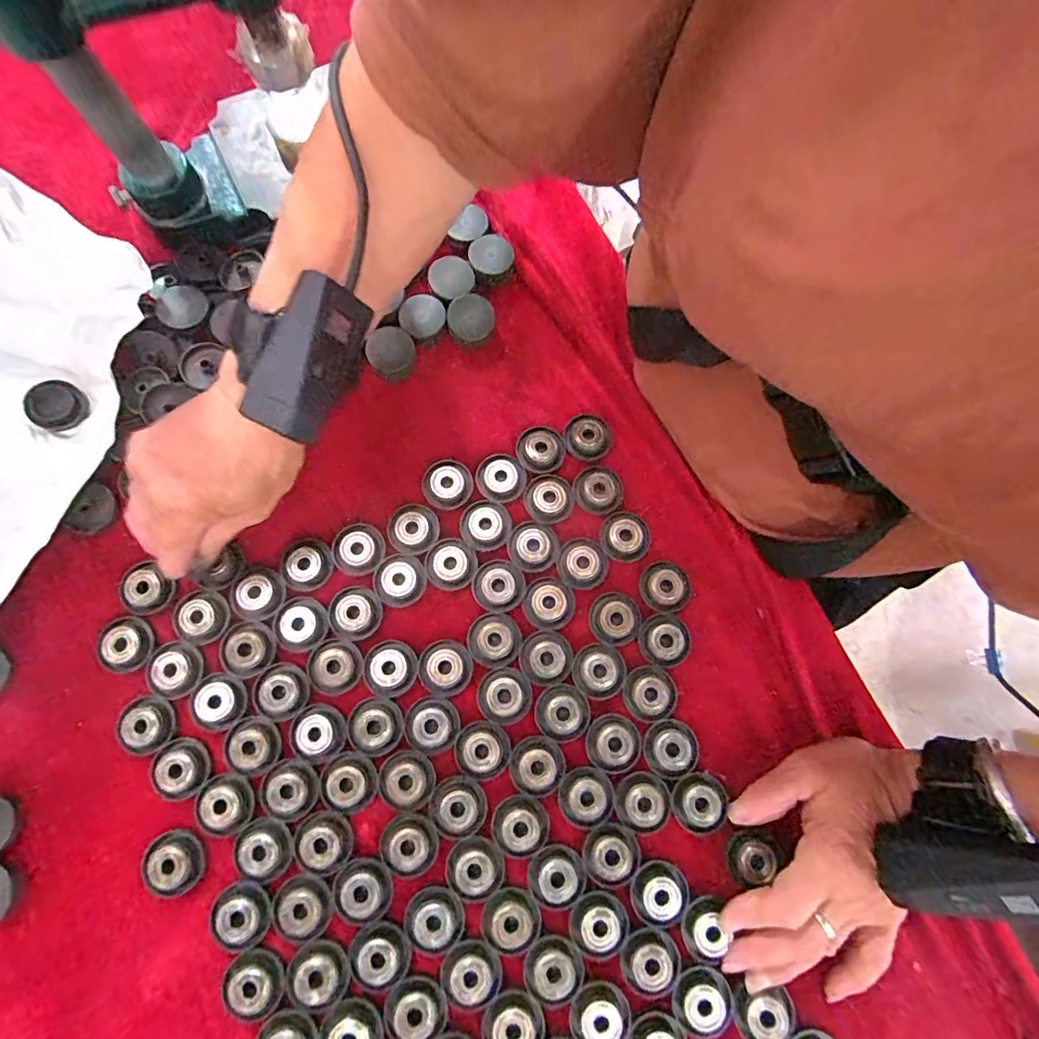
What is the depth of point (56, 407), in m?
0.325
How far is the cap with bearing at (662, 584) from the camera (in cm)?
32.8
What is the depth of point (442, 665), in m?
0.310
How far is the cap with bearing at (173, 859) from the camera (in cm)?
28.8
